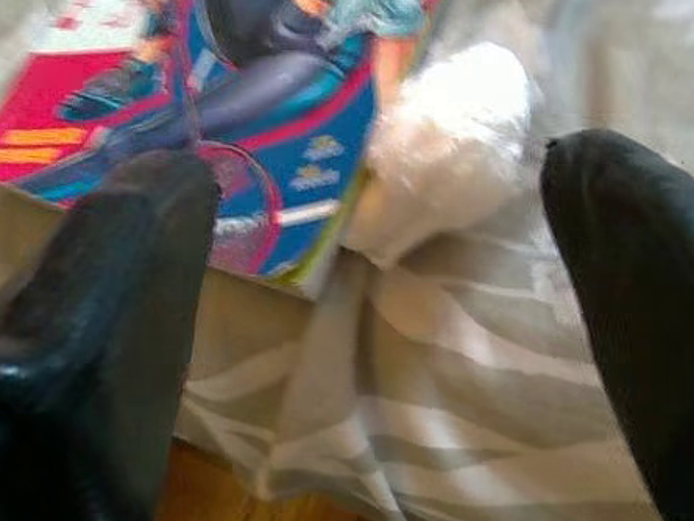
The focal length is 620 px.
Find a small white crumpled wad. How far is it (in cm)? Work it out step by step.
Position in the image: (448, 144)
Edges: (346, 238), (532, 79)
Size in the image = √((532 - 346)² + (238 - 79)²) = 245 px
Actual size ≈ 7.2 cm
Depth = focal length × actual size / size in the image = 620 × 7.2 / 245 = 18.2 cm
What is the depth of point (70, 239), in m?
0.063
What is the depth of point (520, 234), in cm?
19.8
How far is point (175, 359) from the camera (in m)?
0.076
